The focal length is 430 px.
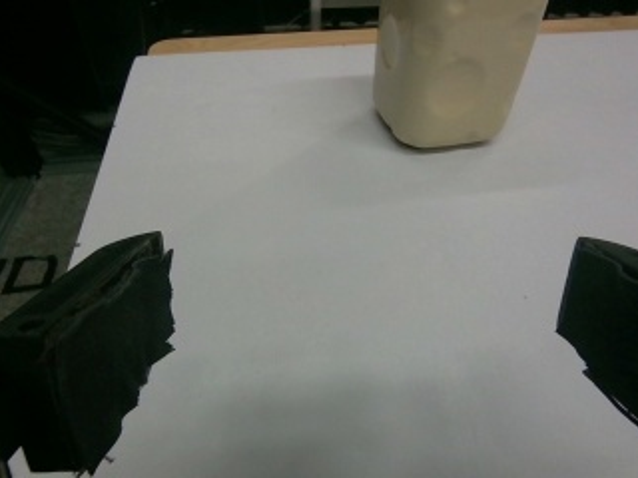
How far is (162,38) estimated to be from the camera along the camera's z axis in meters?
1.480

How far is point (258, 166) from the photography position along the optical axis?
28.0cm

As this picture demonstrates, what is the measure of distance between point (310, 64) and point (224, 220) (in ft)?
0.698

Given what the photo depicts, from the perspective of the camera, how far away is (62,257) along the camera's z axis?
1044mm

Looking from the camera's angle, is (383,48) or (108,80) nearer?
(383,48)

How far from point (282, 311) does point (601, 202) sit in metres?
0.205

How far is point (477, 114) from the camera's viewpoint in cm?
27.4

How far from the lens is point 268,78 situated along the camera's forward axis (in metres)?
0.370

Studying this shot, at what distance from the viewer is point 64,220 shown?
113.8 centimetres

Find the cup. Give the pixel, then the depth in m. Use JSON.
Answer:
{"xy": [455, 68], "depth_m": 0.247}

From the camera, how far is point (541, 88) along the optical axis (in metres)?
0.363

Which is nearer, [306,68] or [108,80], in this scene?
[306,68]

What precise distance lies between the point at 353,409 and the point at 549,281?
0.120 meters

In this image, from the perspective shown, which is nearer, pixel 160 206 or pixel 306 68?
pixel 160 206

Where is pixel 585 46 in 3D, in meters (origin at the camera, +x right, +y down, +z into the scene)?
(0.269, -0.195, 0.430)

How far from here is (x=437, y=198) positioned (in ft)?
0.850

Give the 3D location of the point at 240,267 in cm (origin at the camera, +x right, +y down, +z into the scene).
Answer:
(-4.0, 1.5, 21.9)

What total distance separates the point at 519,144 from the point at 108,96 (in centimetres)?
131.8
